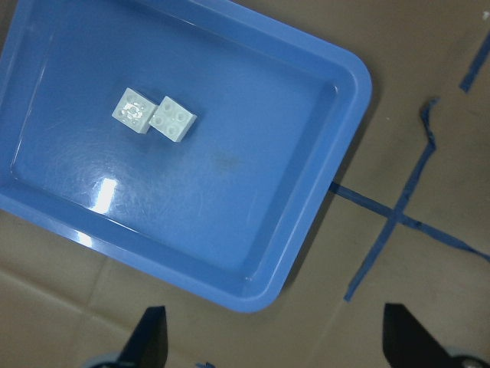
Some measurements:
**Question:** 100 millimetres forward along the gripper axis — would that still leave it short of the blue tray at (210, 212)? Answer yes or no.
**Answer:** Yes.

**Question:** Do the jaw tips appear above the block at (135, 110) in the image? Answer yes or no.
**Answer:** No.

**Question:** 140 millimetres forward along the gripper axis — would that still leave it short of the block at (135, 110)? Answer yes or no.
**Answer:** Yes.

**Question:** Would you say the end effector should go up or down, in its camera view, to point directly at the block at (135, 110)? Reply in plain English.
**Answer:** It's up.

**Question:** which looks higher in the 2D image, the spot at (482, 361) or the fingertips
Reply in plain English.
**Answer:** In the 2D image, the fingertips appear higher than the spot at (482, 361).

